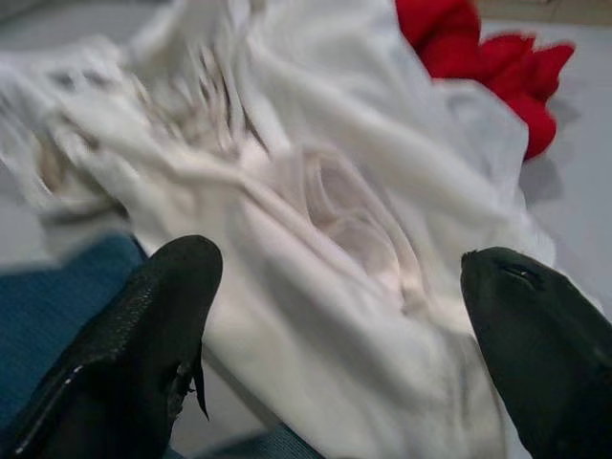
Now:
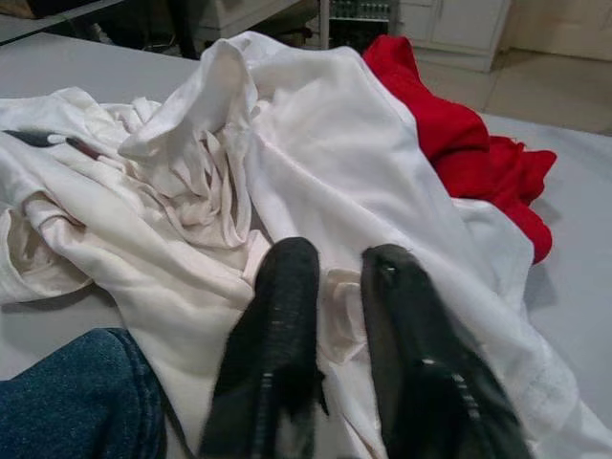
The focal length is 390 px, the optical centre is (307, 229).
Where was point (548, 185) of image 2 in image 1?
[570, 85]
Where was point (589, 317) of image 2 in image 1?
[596, 208]
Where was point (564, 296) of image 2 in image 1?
[571, 190]
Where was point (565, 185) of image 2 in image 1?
[590, 84]
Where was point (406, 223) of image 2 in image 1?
[381, 104]
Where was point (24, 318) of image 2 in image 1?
[59, 231]
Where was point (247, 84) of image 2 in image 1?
out of view
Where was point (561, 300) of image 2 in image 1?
[567, 194]
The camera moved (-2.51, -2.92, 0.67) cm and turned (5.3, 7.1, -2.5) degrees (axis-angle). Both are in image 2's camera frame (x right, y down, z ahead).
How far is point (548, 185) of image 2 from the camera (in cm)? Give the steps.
Match in image 1: (570, 85)
Lens distortion: small
With the camera's turn undone = (570, 85) rotated by (-5.3, -7.1, 2.5) degrees = (504, 143)
Parallax in x = 504 - 548 = -44 px
Pixels from centre = 504 - 307 = 197 px
Depth = (focal length * move right - pixels from centre * move ahead) / parallax = (390 * (-2.51) - 197 * 0.67) / (-44) = (-978.9 - 131.99) / (-44) = -1110.89 / (-44) = 25.2 cm
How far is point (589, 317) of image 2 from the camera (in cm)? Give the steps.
Match in image 1: (596, 208)
Lens distortion: small
With the camera's turn undone = (596, 208) rotated by (-5.3, -7.1, 2.5) degrees = (527, 255)
Parallax in x = 527 - 589 = -62 px
Pixels from centre = 527 - 307 = 220 px
Depth = (focal length * move right - pixels from centre * move ahead) / parallax = (390 * (-2.51) - 220 * 0.67) / (-62) = (-978.9 - 147.4) / (-62) = -1126.3 / (-62) = 18.2 cm
